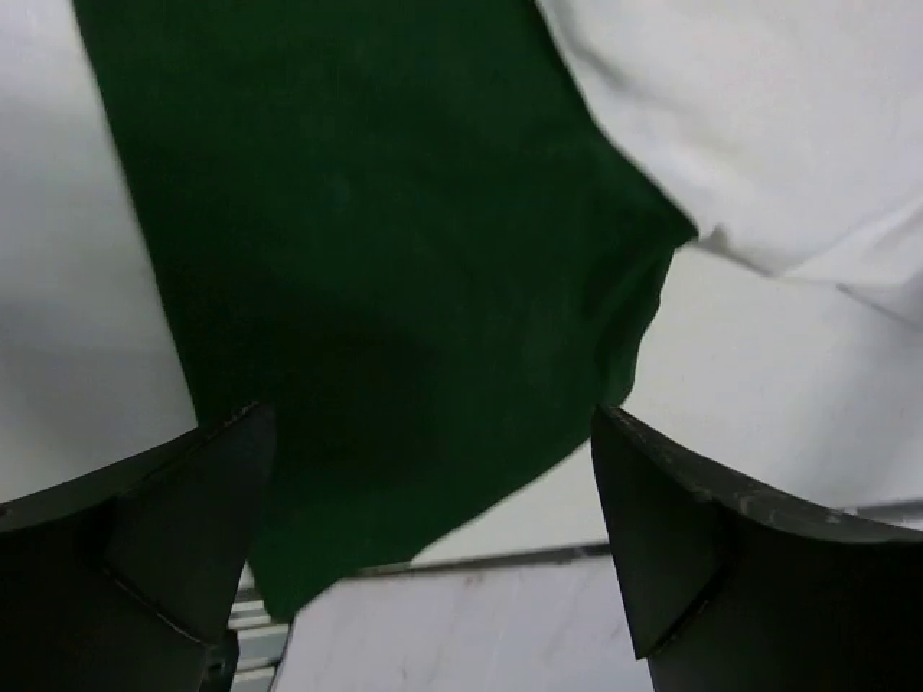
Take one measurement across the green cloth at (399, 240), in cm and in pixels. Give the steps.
Actual size ~ 18.0 cm
Opposite edges: (168, 313), (632, 168)
Size in the image = sqrt((632 - 168)**2 + (313 - 168)**2) = 486 px
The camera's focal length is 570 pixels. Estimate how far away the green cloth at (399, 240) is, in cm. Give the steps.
Distance = focal length * actual size / size in the image = 570 * 18.0 / 486 = 21.1 cm
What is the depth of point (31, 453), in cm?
17.8
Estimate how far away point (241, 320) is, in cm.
18.5
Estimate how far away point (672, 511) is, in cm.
9.3
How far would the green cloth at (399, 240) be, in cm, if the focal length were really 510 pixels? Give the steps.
Distance = focal length * actual size / size in the image = 510 * 18.0 / 486 = 18.9 cm
